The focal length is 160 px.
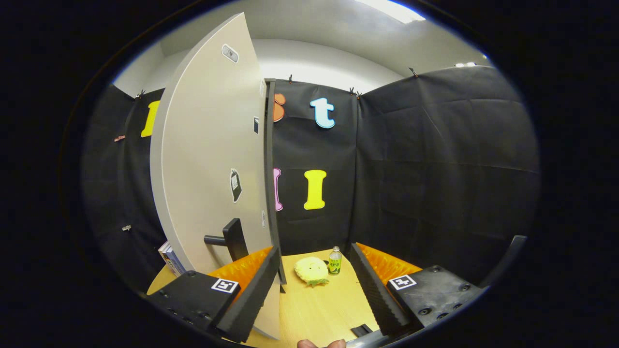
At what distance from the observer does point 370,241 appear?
3.686 feet

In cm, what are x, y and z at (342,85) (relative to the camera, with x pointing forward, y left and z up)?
(117.7, -26.3, 98.7)

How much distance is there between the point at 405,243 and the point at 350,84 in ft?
5.134

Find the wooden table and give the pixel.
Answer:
(319, 309)

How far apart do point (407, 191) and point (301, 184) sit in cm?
69.6

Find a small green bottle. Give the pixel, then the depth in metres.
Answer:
(334, 261), 0.539 metres

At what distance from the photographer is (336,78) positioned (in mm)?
1150

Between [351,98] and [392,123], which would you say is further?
[351,98]

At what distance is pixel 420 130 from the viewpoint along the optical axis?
70.2cm

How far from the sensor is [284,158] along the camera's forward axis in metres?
1.005

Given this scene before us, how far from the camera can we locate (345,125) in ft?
3.863

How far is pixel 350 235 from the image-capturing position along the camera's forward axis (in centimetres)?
128.7

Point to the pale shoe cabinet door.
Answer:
(208, 159)

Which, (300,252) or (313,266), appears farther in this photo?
(300,252)

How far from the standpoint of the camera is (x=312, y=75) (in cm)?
106.0

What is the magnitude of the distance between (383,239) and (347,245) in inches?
16.72

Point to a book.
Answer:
(168, 259)

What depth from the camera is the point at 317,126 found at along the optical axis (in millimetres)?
1078

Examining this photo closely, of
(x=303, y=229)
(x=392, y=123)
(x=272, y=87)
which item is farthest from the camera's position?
(x=303, y=229)

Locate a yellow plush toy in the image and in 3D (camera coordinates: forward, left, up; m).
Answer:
(311,271), at (0.513, 0.009, -0.399)

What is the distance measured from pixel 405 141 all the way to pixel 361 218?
2.489ft

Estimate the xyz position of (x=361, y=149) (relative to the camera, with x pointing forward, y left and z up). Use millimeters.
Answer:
(1229, -386, 287)
